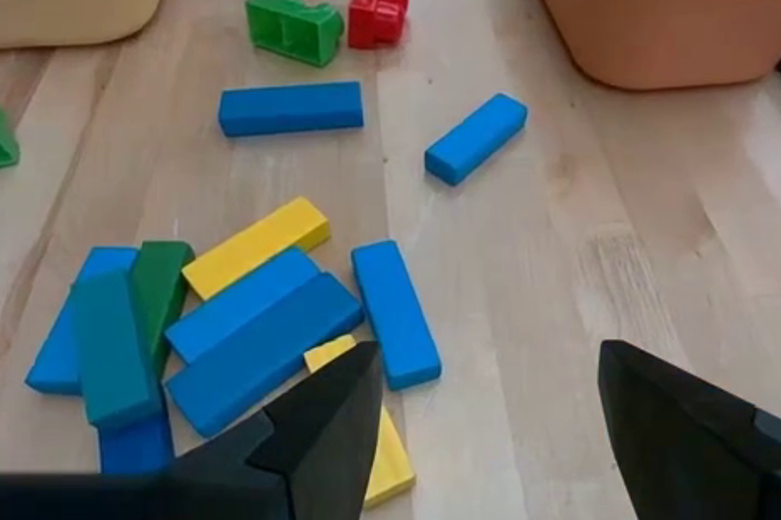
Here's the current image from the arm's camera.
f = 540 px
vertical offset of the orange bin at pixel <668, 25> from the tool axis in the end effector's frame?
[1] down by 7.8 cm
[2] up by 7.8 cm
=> [2] up by 7.8 cm
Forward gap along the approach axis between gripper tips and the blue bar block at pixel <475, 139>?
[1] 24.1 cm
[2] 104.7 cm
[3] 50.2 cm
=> [1] 24.1 cm
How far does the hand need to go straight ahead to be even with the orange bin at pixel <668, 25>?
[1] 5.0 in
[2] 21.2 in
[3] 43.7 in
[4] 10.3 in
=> [4] 10.3 in
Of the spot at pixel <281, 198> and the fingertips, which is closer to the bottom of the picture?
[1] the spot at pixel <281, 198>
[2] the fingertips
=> [2] the fingertips
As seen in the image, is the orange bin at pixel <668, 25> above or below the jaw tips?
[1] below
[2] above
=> [2] above
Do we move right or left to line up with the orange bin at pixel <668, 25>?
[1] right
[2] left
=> [1] right
